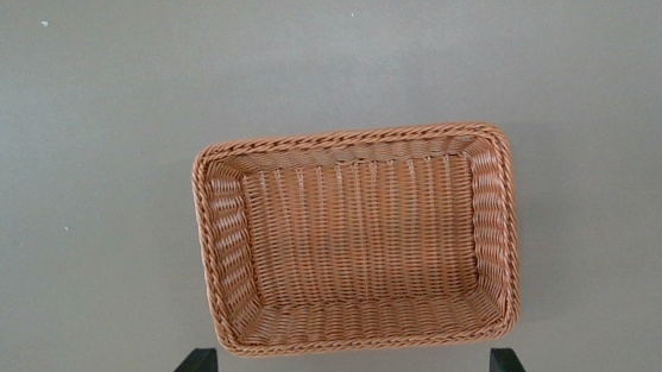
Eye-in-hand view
depth of the brown basket seen at x=365, y=238 (millimeters) ... 561
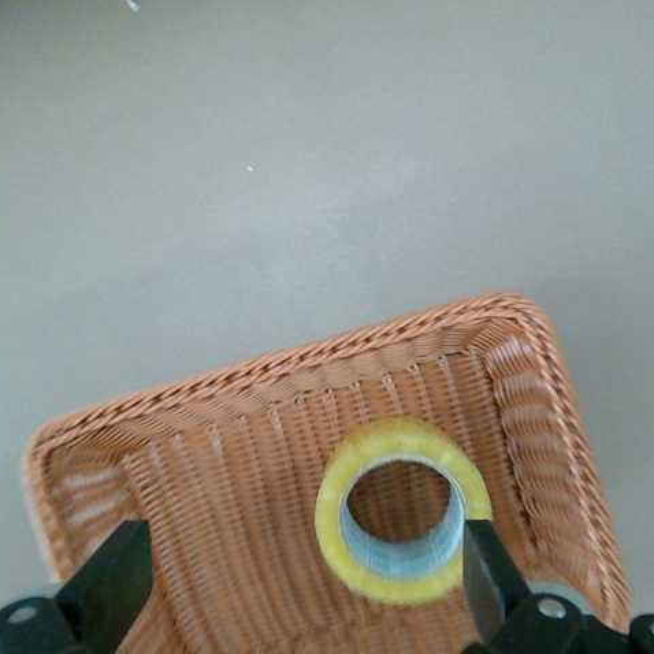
depth of the tape seen at x=417, y=571 (millimeters) ... 340
